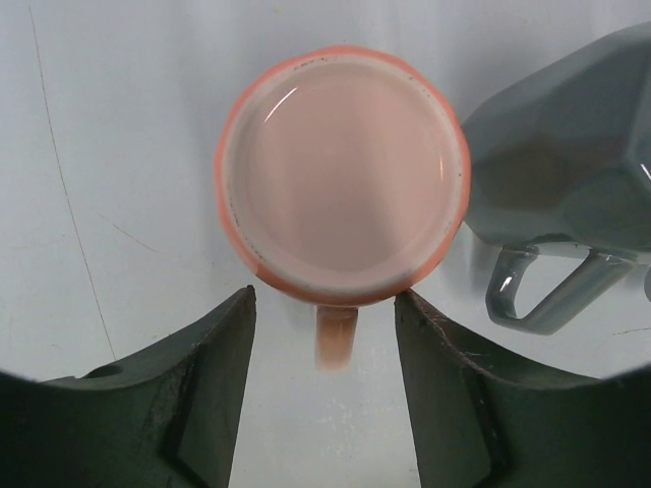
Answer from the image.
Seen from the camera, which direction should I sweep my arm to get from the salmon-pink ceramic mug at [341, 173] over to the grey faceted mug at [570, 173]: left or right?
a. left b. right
b. right
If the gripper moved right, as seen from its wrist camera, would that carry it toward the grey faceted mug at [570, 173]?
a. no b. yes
b. yes
